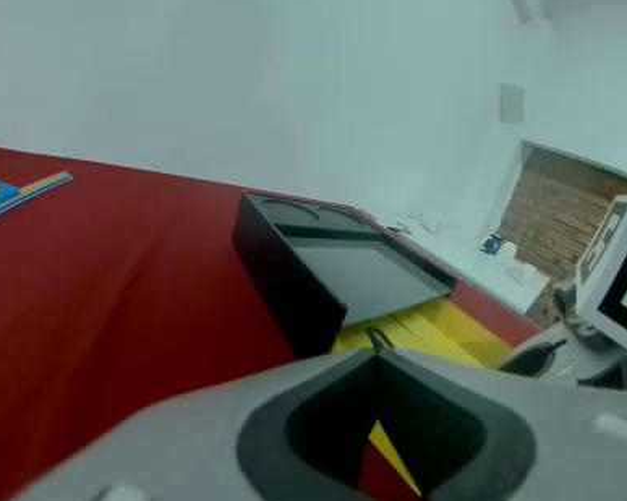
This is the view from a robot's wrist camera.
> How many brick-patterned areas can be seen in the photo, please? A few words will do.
Just one
> how far away is the box seen at (337,271) from the camera in this shot
Use a full sentence.
Relative to the camera, the box seen at (337,271) sits at a depth of 25.3 cm.
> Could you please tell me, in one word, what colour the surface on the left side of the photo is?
Red
> Distance of the surface at (274,49) from the lens? Use a full sentence.
The range from the camera to the surface at (274,49) is 38.4 cm.
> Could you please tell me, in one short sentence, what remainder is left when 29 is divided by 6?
The remainder is 5.
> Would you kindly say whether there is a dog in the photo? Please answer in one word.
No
> Estimate how far from the lens the surface at (425,235) is. Use a full sentence.
The surface at (425,235) appears at a camera distance of 63.9 cm.
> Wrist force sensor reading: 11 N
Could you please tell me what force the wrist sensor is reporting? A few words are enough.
11 N
